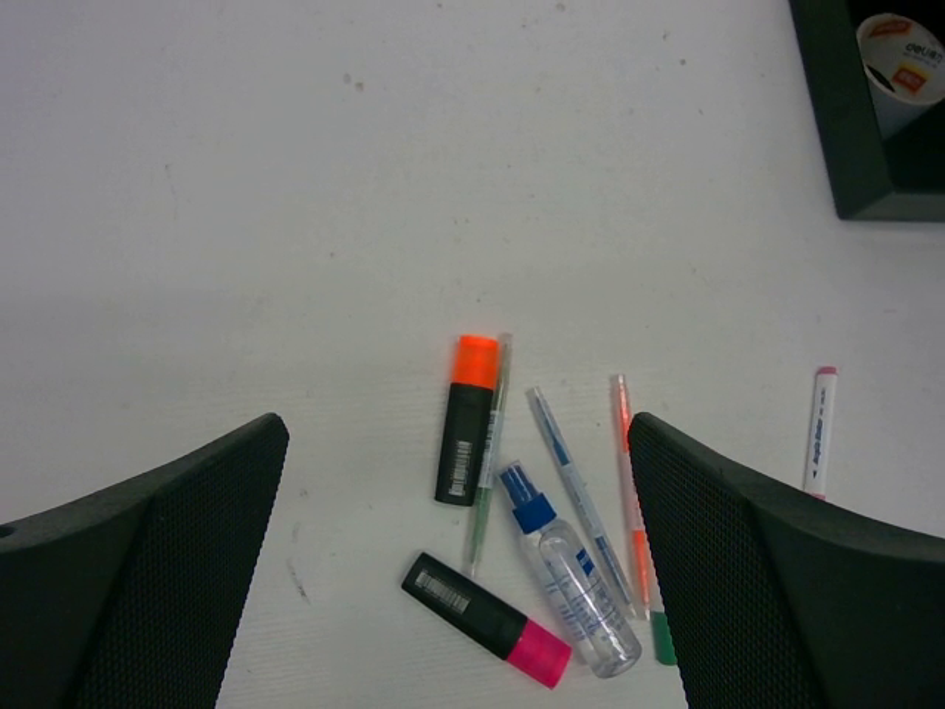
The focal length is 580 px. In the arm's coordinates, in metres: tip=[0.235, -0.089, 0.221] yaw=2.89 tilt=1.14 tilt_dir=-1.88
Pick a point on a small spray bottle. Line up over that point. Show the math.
Small spray bottle: pixel (582, 598)
Where the gripper would land: (417, 498)
Gap right in the picture ~ 0.093 m
Gap up in the picture ~ -0.056 m
Picture right, in the arm's axes = (cos(yaw), sin(yaw)) = (cos(2.89), sin(2.89)) = (-0.969, 0.249)
Picture up, in the arm's axes = (-sin(yaw), cos(yaw)) = (-0.249, -0.969)
Move = gap right * picture right + gap up * picture up = 0.093 * (-0.969, 0.249) + (-0.056) * (-0.249, -0.969) = (-0.076, 0.077) m
Target = tip + move = (0.235, -0.089) + (-0.076, 0.077) = (0.159, -0.012) m
Length of the move = sqrt((-0.076)**2 + 0.077**2) = 0.108 m
Lined up to begin with (within 0.02 m)? 0.108 >= 0.02, so no
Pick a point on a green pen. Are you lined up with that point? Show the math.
Green pen: pixel (483, 494)
Where the gripper would land: (417, 498)
Gap right in the picture ~ 0.040 m
Gap up in the picture ~ 0.003 m
Picture right, in the arm's axes = (cos(yaw), sin(yaw)) = (cos(2.89), sin(2.89)) = (-0.969, 0.249)
Picture up, in the arm's axes = (-sin(yaw), cos(yaw)) = (-0.249, -0.969)
Move = gap right * picture right + gap up * picture up = 0.040 * (-0.969, 0.249) + 0.003 * (-0.249, -0.969) = (-0.040, 0.007) m
Target = tip + move = (0.235, -0.089) + (-0.040, 0.007) = (0.195, -0.082) m
Length of the move = sqrt((-0.040)**2 + 0.007**2) = 0.041 m
Lined up (within 0.02 m)? 0.041 >= 0.02, so no
